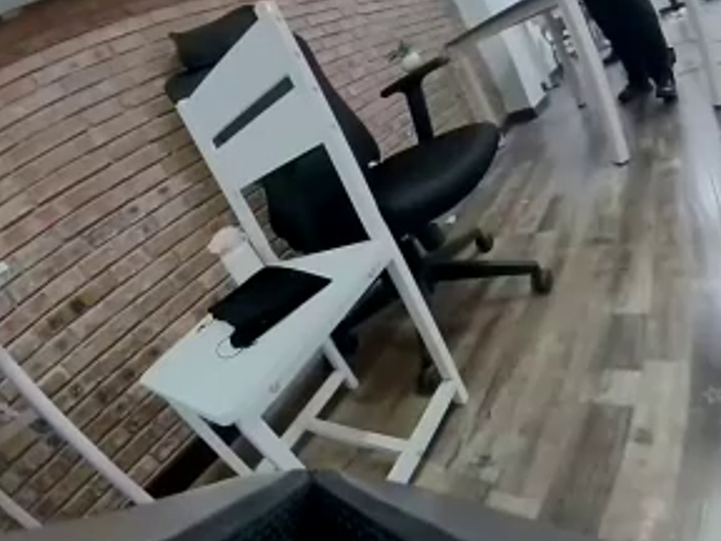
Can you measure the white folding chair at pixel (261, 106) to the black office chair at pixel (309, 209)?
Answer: approximately 24.2 centimeters
